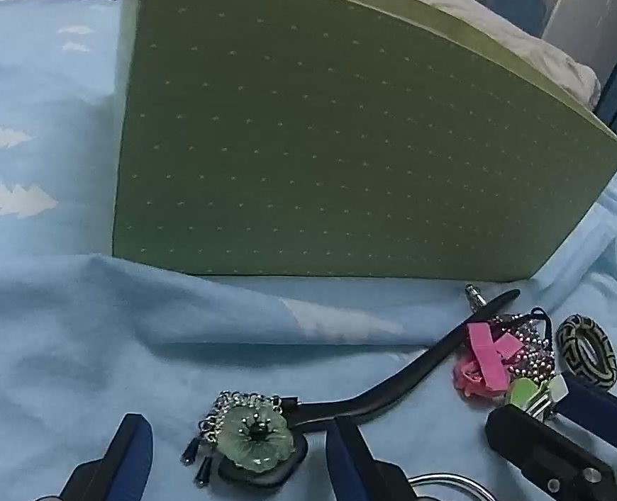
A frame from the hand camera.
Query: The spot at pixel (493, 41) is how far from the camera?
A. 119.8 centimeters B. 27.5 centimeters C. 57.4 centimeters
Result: B
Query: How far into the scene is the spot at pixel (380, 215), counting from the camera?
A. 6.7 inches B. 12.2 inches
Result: A
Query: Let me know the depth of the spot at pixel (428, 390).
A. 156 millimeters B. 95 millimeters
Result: A
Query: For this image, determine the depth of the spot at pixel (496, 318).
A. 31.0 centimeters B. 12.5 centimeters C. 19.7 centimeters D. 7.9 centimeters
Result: C
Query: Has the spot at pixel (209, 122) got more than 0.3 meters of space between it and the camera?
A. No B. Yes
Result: A
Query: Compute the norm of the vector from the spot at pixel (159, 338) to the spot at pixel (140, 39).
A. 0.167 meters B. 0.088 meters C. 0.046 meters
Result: B
